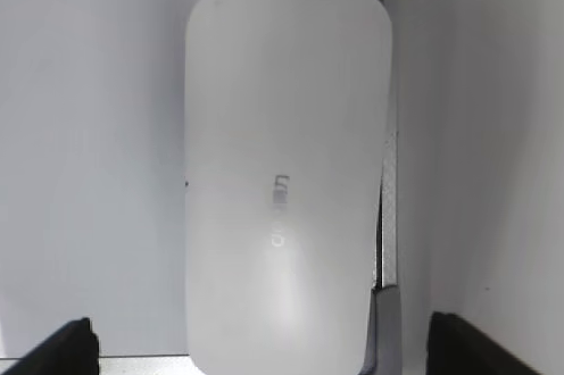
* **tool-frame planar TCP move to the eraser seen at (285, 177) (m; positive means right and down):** [+0.010, -0.017]
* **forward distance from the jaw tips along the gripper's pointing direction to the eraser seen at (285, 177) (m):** 0.069
